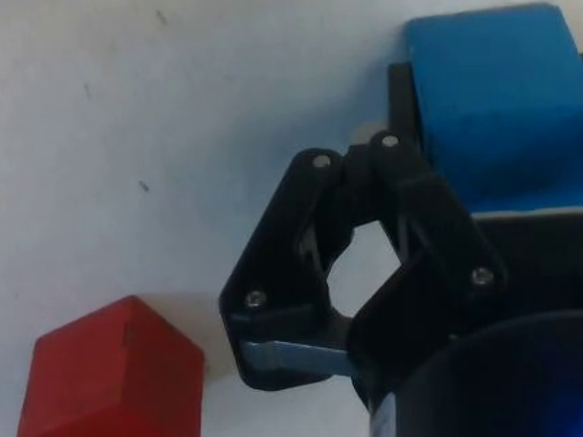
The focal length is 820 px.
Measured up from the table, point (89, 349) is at two centimetres.
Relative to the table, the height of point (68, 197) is zero centimetres.
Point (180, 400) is three centimetres above the table.
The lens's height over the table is twenty-two centimetres.
